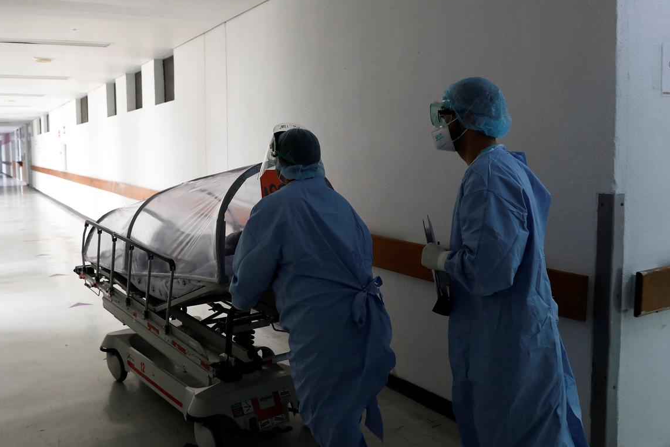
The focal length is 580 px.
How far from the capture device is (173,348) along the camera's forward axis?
9.38 ft

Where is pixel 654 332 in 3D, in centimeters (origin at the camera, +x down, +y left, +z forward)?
(45, -131, 242)

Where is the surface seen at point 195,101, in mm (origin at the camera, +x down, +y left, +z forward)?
(-1263, 1446, 5995)

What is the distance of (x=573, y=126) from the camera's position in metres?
2.31

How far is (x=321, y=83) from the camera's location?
3921 mm

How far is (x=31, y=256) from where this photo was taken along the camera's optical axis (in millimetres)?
7396

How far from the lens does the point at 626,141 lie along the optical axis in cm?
220

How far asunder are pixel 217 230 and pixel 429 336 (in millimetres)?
1313

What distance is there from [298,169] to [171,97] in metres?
5.48

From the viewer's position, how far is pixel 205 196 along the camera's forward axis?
2919 millimetres

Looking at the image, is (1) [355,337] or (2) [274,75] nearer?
(1) [355,337]

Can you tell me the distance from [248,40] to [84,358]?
2.81 meters

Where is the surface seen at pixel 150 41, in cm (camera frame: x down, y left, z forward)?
(-192, 195, 609)

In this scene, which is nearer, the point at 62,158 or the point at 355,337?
the point at 355,337

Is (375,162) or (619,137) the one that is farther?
(375,162)

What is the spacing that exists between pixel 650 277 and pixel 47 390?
3.21 metres

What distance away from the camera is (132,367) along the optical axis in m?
3.27

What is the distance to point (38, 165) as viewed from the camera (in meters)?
18.8

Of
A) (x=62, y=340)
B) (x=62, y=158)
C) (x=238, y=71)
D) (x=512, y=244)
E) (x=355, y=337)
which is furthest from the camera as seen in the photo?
(x=62, y=158)

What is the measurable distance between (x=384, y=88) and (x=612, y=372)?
189cm

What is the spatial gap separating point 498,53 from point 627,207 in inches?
34.8

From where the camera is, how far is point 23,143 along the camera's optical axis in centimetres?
2335

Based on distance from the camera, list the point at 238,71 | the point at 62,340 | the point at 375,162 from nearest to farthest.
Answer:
the point at 375,162 < the point at 62,340 < the point at 238,71
